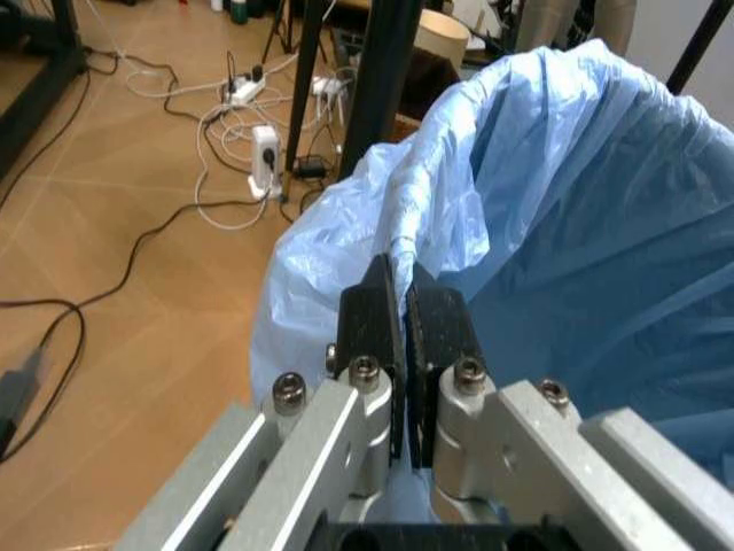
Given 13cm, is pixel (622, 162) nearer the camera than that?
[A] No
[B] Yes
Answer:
A
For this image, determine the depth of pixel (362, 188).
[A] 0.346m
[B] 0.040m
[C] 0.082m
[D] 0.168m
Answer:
D
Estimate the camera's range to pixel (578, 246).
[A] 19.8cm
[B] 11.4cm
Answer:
A
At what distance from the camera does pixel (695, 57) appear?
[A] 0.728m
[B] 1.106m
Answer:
B
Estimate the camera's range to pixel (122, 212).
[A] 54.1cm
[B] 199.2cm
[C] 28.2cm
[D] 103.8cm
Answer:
D
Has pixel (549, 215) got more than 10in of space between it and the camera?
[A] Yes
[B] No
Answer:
B
